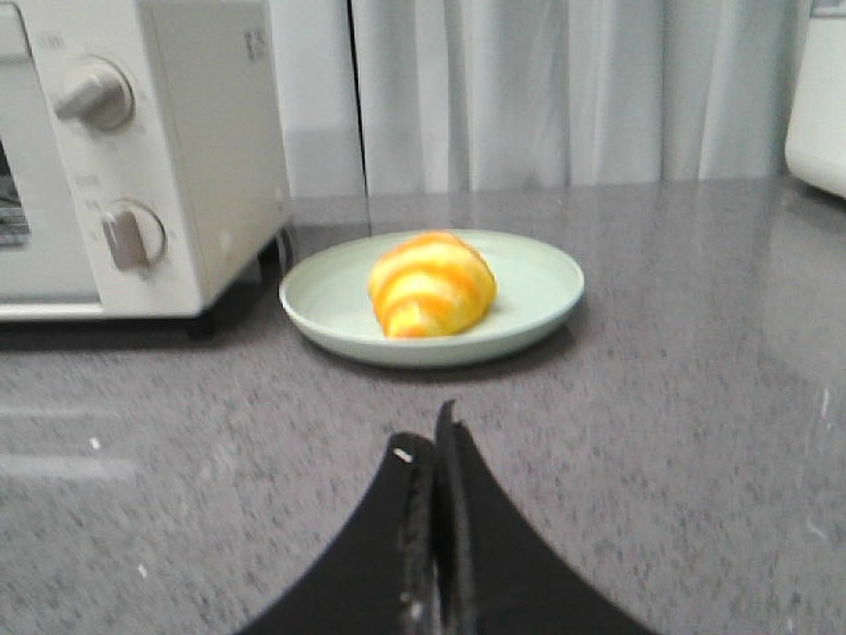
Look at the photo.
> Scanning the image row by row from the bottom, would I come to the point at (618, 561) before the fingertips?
Yes.
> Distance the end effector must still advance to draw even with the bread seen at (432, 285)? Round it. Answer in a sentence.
Along where the gripper points, the separation between its tips and the bread seen at (432, 285) is 10 in.
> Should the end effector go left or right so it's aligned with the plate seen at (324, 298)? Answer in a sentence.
To reach the plate seen at (324, 298), the hand has to go left.
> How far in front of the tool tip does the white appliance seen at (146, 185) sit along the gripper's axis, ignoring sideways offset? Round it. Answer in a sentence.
The forward distance from the fingertips along the tool axis to the white appliance seen at (146, 185) is 10 in.
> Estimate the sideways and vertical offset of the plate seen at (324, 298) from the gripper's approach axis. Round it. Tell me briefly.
It's 3 in to the left and 3 in down.
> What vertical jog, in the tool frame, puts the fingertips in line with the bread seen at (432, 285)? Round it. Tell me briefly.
It's 2 in down.
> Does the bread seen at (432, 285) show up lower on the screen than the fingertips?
No.
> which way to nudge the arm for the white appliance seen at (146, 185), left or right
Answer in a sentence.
Measured against the claw, the white appliance seen at (146, 185) lies left.
